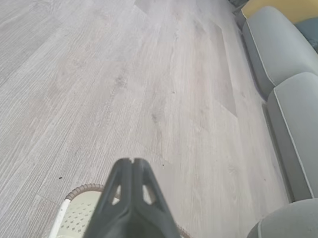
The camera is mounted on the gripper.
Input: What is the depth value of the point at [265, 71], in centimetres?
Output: 210.6 cm
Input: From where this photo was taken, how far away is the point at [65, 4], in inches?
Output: 43.1 in
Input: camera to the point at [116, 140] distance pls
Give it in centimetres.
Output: 82.4 cm
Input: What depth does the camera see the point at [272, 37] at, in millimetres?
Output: 2332 mm
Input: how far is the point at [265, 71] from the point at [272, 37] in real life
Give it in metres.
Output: 0.400 m
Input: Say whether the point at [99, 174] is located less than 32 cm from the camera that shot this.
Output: No
